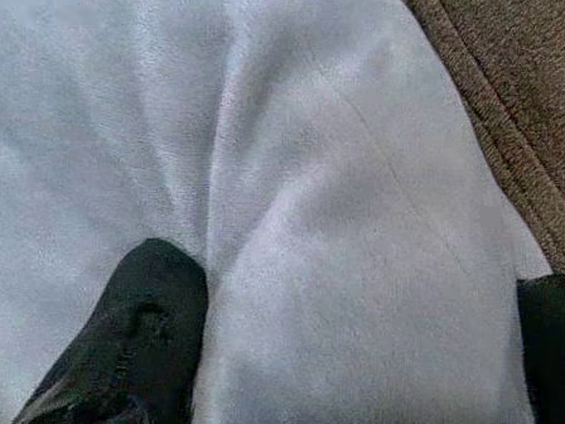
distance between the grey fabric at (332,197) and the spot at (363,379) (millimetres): 28
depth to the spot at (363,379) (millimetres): 71
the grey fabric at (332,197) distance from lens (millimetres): 79
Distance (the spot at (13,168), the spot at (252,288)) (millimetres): 60
